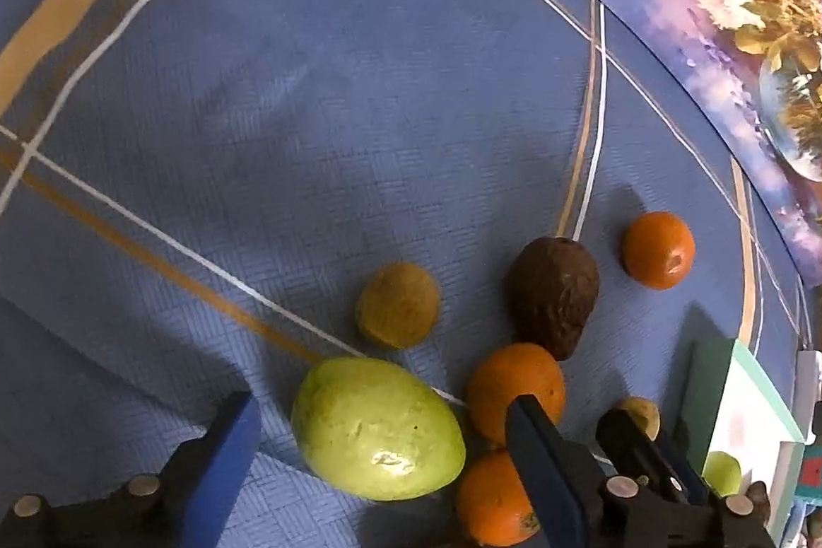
Q1. Which should a helper touch first if told to work through the objects from left to right in this photo, the small brown fruit located at (398, 305) or the dark wrinkled fruit located at (552, 295)?
A1. the small brown fruit

Q2. After a left-right flip of the picture, where would the dark wrinkled fruit located at (552, 295) sit relative to the large green fruit located at (377, 428): right or left?
A2. left

